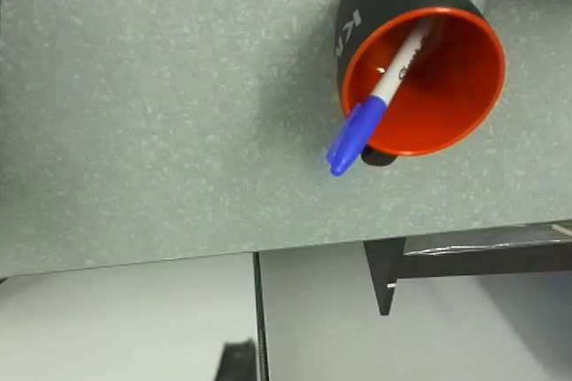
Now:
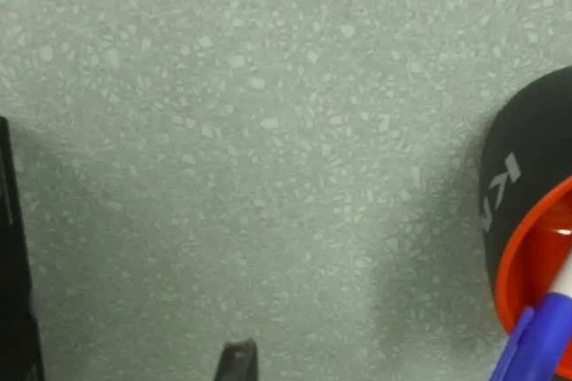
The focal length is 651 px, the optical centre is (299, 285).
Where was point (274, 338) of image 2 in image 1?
[183, 137]
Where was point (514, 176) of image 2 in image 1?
[357, 22]
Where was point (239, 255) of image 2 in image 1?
[166, 68]
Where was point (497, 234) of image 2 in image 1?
[345, 56]
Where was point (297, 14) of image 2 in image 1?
out of view
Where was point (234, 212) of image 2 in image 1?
[166, 35]
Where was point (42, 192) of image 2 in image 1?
[20, 2]
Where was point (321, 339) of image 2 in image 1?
[217, 140]
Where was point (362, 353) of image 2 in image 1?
[245, 152]
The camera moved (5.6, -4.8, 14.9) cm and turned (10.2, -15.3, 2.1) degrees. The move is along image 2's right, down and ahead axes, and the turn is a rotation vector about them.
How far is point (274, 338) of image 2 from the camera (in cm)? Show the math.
Same point in image 1: (183, 137)
Lens distortion: small
Without the rotation = (183, 137) rotated by (-10.2, 15.3, -2.1) degrees = (356, 258)
Disparity in x = 356 - 274 = 82 px
Pixels from centre = 356 - 299 = 57 px
Depth = (focal length * move right - pixels from centre * move ahead) / disparity = (651 * 5.6 - 57 * 14.9) / 82 = (3645.6 - 849.3) / 82 = 2796.3 / 82 = 34.1 cm
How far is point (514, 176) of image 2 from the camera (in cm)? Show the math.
Same point in image 1: (357, 22)
Lens distortion: small
Without the rotation = (357, 22) rotated by (-10.2, 15.3, -2.1) degrees = (525, 133)
Disparity in y = 133 - 176 = -43 px
Pixels from centre = 133 - 285 = -152 px
Depth = (focal length * move down - pixels from centre * move ahead) / disparity = (651 * (-4.8) - (-152) * 14.9) / (-43) = (-3124.8 - (-2264.8)) / (-43) = -860 / (-43) = 20.0 cm
